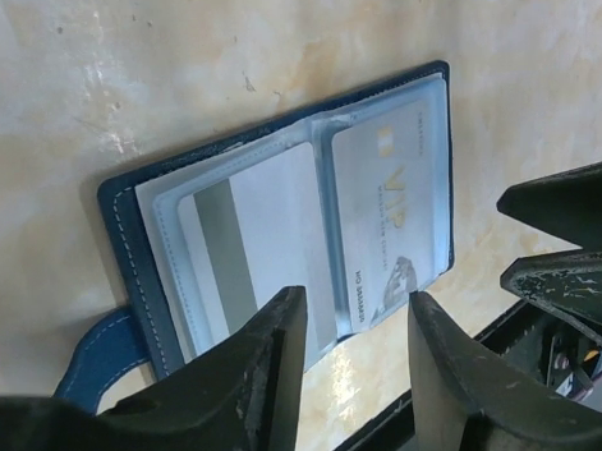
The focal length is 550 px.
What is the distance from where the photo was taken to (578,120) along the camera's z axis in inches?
13.58

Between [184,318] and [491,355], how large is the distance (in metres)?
0.104

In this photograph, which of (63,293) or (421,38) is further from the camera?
(421,38)

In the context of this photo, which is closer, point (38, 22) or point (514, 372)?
point (514, 372)

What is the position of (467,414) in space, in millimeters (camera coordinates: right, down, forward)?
(21, 23, 66)

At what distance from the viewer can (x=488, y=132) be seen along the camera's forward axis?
277mm

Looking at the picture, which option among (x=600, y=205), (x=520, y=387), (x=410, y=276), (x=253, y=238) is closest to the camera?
(x=520, y=387)

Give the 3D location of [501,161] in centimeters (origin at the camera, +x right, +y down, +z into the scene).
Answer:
(11.0, -3.5, 29.4)

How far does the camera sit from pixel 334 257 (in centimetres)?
21.1

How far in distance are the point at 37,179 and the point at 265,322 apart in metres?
0.072

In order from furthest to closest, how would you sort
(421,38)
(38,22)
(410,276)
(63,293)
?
(410,276)
(421,38)
(63,293)
(38,22)

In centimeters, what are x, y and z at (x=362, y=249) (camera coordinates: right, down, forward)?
(2.5, 1.0, 22.1)

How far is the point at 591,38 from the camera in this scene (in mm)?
326

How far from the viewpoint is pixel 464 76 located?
250 millimetres

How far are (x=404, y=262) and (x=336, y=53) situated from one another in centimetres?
9.7

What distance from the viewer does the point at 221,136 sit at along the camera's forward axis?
0.176 metres

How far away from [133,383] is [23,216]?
65 millimetres

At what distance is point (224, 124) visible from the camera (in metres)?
0.175

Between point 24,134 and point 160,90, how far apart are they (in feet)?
0.121

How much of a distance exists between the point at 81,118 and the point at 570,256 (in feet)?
0.501

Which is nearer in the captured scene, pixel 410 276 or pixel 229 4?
pixel 229 4

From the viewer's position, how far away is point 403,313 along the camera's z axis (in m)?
0.272

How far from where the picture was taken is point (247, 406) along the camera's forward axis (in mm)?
76
